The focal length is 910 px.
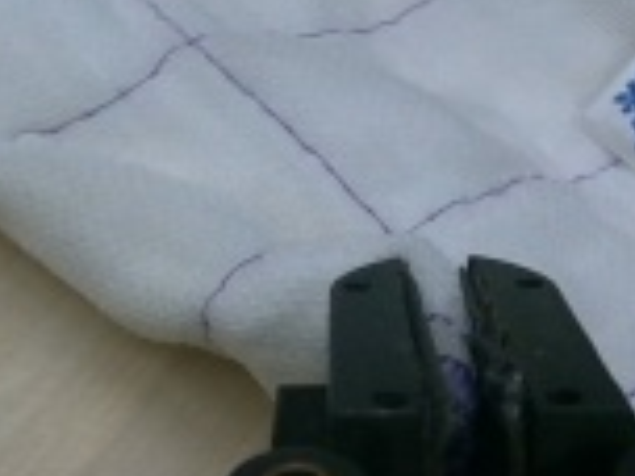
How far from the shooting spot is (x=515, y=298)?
9.3 centimetres

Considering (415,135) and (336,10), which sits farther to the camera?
(336,10)

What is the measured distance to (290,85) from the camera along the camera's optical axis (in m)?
0.142

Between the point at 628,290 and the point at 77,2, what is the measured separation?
95 millimetres

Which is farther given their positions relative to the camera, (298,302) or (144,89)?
(144,89)

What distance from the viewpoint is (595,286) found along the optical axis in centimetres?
12.6

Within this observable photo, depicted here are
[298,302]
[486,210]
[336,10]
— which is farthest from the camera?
[336,10]

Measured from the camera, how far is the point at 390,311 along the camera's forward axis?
0.302 feet

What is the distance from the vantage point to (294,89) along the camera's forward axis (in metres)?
0.142

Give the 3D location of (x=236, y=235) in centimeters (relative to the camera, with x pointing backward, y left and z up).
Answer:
(-11.4, 1.0, 0.0)

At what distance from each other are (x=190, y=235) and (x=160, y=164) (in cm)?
1.7

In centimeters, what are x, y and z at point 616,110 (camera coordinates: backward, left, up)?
(-14.7, -4.9, 2.1)

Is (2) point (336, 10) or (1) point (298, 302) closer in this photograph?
(1) point (298, 302)

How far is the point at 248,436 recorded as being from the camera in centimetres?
11.3

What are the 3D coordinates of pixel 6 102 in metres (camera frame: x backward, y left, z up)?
(-0.127, 0.042, 0.018)

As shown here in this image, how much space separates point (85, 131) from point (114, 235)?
2.4 centimetres

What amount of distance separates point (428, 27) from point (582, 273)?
0.192 feet

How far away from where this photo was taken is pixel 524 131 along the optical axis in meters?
0.149

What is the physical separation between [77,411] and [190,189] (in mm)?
34

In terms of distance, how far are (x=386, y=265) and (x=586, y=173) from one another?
2.16 inches

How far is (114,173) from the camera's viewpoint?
11.7 centimetres

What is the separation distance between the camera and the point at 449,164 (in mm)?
136

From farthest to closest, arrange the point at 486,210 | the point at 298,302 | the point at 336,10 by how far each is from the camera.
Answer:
the point at 336,10
the point at 486,210
the point at 298,302
